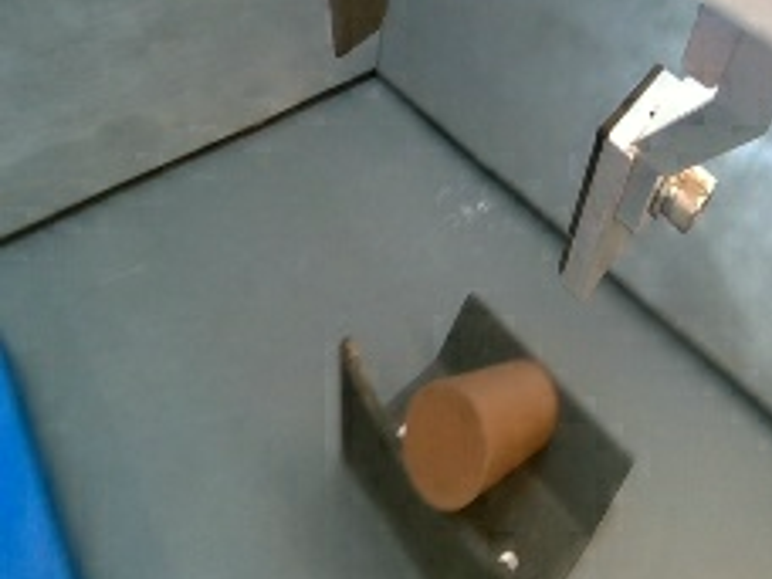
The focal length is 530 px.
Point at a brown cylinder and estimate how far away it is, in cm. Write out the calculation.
Pixel: (465, 435)
Edges: (444, 380), (511, 470)
Apparent size = sqrt((511 - 444)**2 + (470 - 380)**2) = 112 px
Real size ~ 4.7 cm
Distance = focal length * real size / apparent size = 530 * 4.7 / 112 = 22.2 cm
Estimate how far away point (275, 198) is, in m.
0.432
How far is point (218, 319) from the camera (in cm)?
35.5
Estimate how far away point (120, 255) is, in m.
0.379
